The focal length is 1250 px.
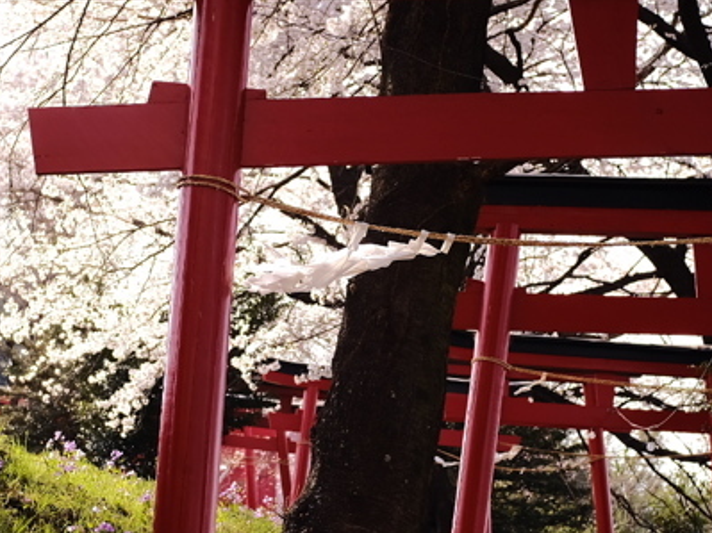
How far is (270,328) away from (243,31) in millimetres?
12209

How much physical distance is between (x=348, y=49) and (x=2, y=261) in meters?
6.17

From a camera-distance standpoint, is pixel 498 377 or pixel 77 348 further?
pixel 77 348

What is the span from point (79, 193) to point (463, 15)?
20.4 feet

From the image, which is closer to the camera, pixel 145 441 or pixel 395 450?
pixel 395 450

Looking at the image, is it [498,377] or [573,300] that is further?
[573,300]

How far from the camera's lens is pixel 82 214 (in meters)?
11.4

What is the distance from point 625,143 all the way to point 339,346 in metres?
2.64

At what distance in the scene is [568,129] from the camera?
4.76 metres

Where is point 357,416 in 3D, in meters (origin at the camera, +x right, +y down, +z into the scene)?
(0.01, 0.80, 6.63)

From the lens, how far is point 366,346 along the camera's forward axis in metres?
6.77

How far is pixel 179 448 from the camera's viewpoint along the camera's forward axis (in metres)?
4.52

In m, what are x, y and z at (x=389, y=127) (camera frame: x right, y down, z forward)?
(0.13, -0.52, 4.73)

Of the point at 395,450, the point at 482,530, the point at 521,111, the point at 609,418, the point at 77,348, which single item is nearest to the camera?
the point at 521,111

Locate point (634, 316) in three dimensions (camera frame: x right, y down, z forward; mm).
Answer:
(2136, 387, 9681)

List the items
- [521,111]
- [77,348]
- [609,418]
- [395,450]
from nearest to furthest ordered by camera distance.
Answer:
1. [521,111]
2. [395,450]
3. [609,418]
4. [77,348]

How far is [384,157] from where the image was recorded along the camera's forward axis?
15.5 feet

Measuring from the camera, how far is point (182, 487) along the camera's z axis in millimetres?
4489

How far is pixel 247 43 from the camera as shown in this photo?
16.1 ft

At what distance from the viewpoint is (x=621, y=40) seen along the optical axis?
5.02 meters

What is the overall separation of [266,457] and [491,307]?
805 inches

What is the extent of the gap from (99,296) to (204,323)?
36.4 feet

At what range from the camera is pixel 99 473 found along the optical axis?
31.1 ft
